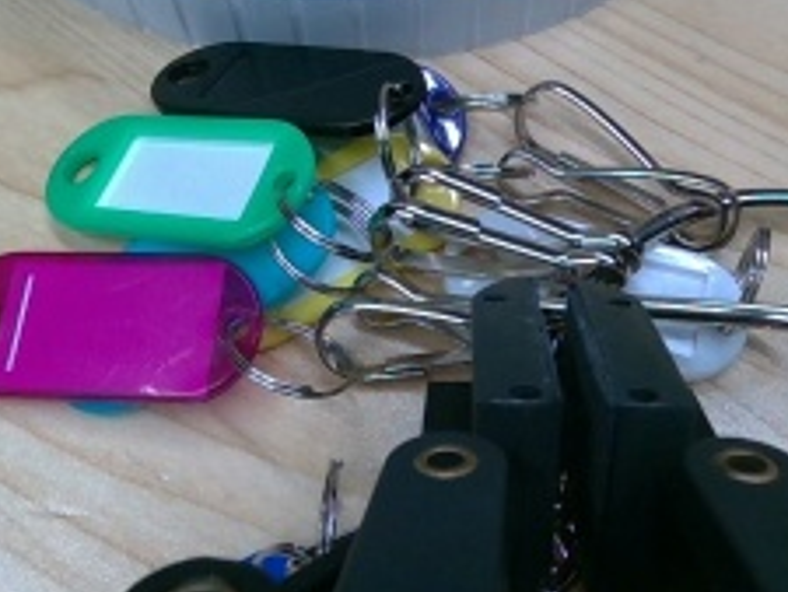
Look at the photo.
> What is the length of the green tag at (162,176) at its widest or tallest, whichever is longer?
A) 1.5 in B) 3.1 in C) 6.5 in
A
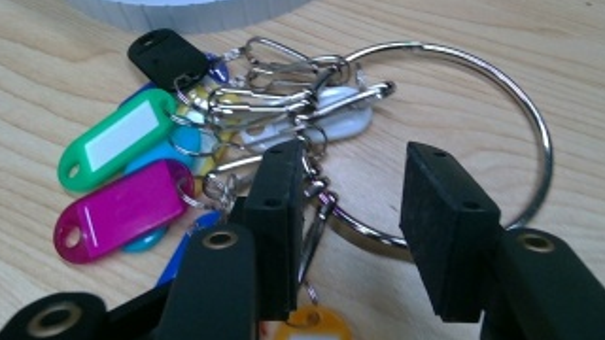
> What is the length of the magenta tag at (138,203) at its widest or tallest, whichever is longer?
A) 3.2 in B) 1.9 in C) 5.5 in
B
